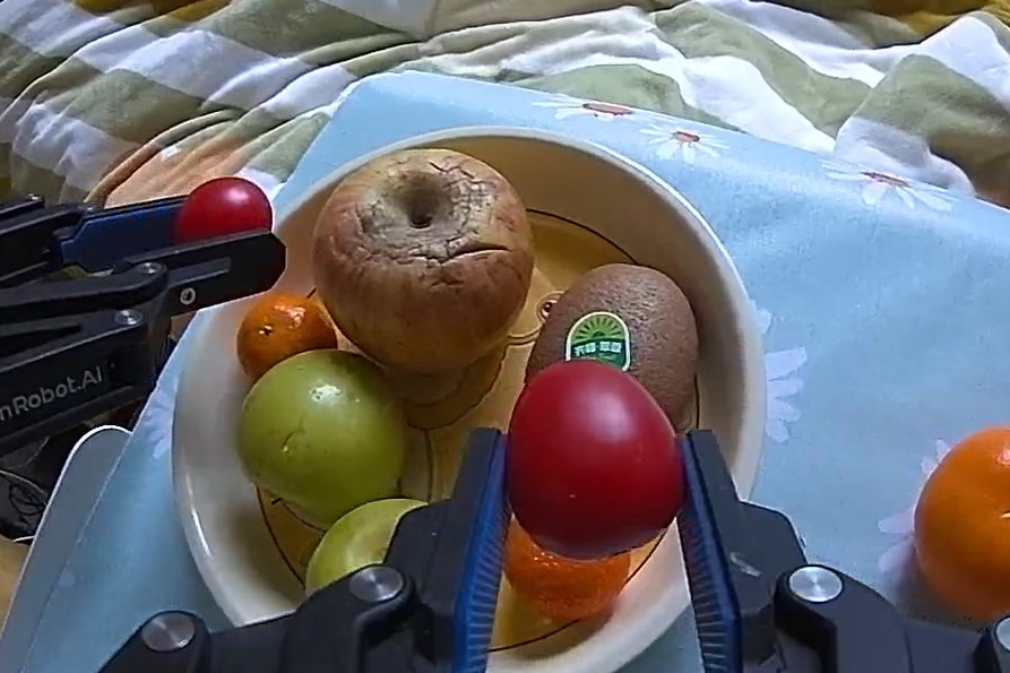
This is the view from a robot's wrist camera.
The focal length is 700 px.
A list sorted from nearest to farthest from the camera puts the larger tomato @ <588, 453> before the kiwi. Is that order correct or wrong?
Correct.
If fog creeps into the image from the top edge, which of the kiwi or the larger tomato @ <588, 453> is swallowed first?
The kiwi.
